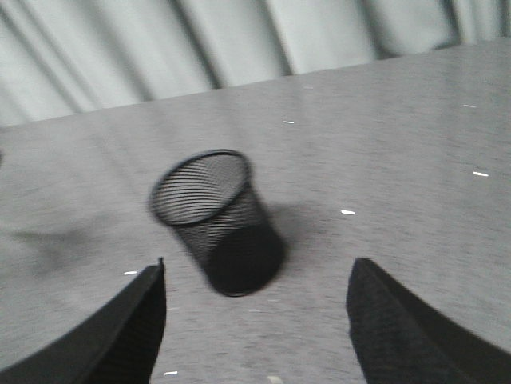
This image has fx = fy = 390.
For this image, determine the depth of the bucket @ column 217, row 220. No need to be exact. 28 cm
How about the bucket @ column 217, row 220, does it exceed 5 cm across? Yes
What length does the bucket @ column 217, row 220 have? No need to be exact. 13 cm
